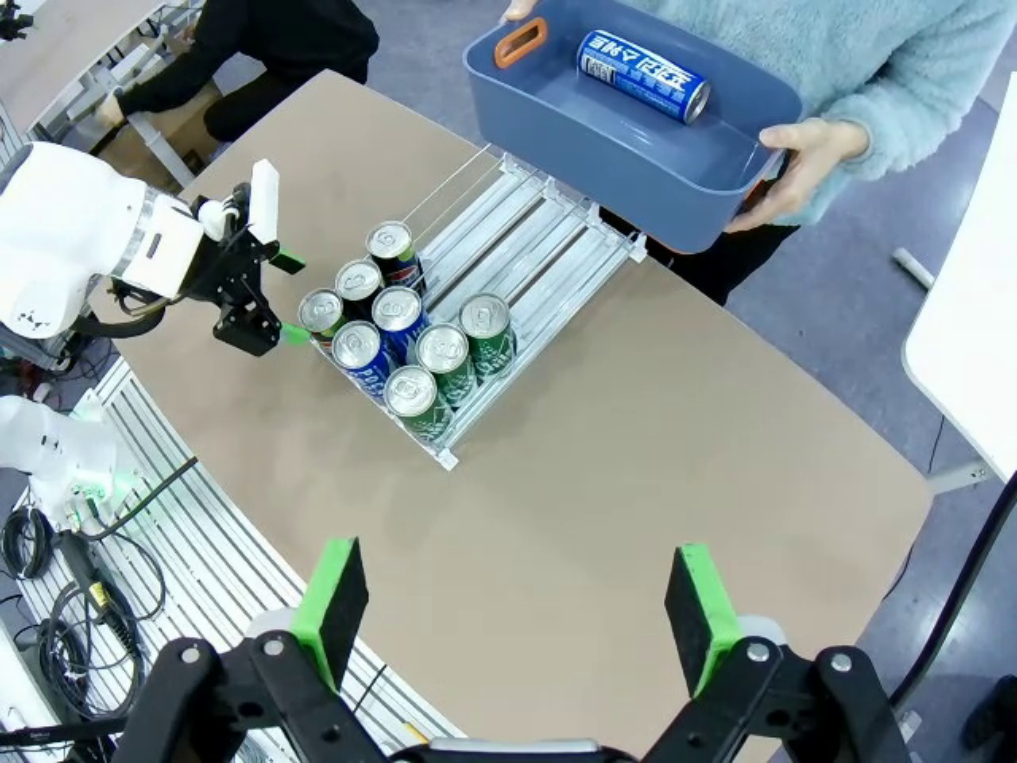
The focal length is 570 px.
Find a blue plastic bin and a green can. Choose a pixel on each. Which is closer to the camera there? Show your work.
Blue plastic bin: at (676, 178), depth: about 43.1 cm
Green can: at (415, 401), depth: about 53.7 cm
Comparison: 43.1 < 53.7
Closer: blue plastic bin
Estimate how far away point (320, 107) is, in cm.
85.7
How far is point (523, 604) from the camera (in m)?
0.60
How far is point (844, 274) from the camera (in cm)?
166.2
